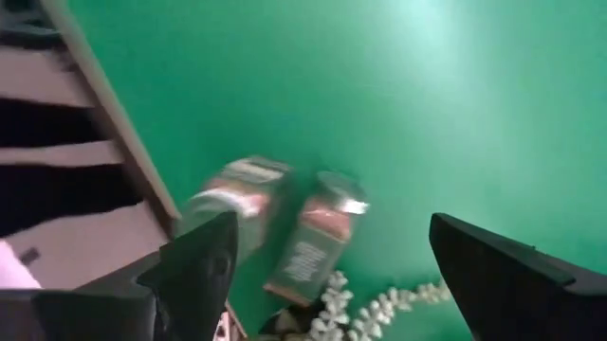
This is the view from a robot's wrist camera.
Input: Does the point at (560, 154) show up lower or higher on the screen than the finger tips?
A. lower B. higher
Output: B
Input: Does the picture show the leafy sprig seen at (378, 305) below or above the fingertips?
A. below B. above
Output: A
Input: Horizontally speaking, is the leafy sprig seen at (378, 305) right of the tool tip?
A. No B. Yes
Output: B
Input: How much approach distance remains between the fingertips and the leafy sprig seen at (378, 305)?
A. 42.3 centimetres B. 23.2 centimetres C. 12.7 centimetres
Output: C
